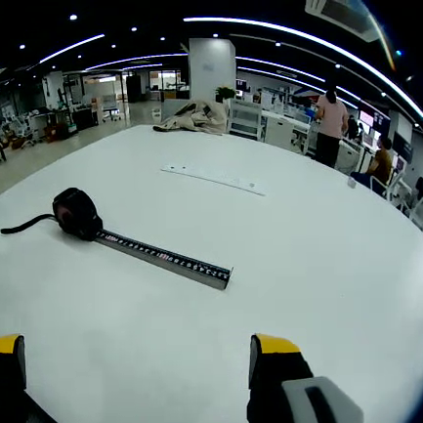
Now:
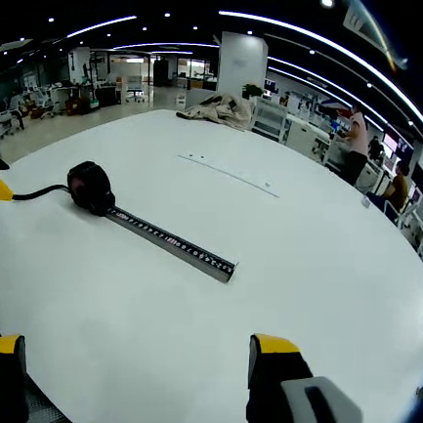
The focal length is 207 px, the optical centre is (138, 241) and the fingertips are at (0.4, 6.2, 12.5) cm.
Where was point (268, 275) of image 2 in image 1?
[263, 276]
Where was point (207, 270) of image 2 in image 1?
[202, 279]
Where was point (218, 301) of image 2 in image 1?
[215, 308]
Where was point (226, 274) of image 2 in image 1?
[222, 281]
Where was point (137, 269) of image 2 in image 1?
[132, 288]
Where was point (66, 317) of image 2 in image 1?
[65, 340]
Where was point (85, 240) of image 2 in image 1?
[76, 265]
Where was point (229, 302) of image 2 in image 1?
[227, 307]
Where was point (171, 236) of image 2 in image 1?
[162, 252]
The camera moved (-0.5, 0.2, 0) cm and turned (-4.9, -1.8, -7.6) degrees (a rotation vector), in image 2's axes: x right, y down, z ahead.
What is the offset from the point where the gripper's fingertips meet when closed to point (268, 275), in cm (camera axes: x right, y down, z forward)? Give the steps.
In image 1: (263, 276)
Lens distortion: too large to triangulate
Depth: about 27.6 cm
Right of the camera: about 20.3 cm
Down from the camera: about 5.5 cm
From the fingertips = (right, down, depth) - fingertips = (20.3, 5.5, 27.6) - (0.4, 6.2, 12.5) = (19.9, -0.7, 15.1) cm
Would closing now pinch that exact spot? no
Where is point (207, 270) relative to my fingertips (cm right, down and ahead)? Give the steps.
In image 1: (202, 279)
Lens distortion: small
Corrected for the turn = (202, 279) rotated by (4.9, 1.8, 7.6) degrees = (204, 270)
Shift in x = 204 - 207 = -3 px, too small to triangulate
Depth: about 28.0 cm
Right of the camera: about 9.7 cm
Down from the camera: about 4.1 cm
From the fingertips = (right, down, depth) - fingertips = (9.7, 4.1, 28.0) - (0.4, 6.2, 12.5) = (9.3, -2.1, 15.5) cm
Would closing now pinch that exact spot? no
